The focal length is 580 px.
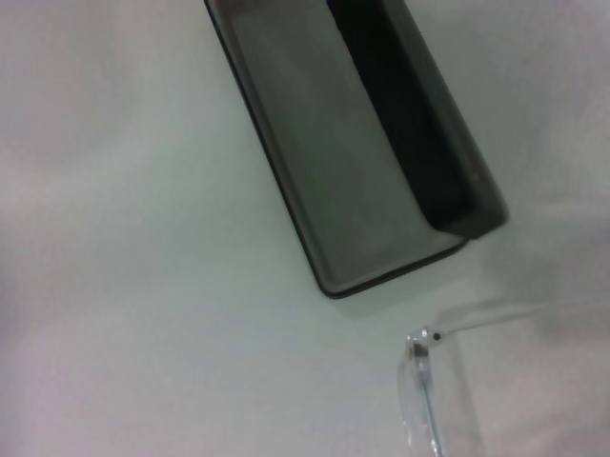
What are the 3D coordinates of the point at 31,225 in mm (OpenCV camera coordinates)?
(-133, -2, 278)

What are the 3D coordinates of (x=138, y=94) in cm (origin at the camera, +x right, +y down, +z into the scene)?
(-8.7, -6.9, 29.3)

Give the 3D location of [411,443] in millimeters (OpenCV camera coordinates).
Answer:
(42, 91, 247)

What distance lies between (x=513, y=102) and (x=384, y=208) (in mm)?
84

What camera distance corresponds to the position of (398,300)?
263mm

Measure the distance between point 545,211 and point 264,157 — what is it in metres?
0.136

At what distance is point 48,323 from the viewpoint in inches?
10.47

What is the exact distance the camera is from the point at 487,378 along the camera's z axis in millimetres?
253

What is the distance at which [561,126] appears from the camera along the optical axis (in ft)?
0.925

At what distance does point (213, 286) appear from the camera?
26.8 cm

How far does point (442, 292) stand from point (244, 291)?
9.1 centimetres

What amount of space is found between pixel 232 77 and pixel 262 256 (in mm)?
95

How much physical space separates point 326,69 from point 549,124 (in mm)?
112

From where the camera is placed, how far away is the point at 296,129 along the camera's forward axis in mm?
285

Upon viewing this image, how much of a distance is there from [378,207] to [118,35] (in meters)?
0.162

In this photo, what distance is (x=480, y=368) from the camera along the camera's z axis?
10.02 inches

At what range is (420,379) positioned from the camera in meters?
0.254

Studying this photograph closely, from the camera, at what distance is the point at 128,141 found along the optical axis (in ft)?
0.942
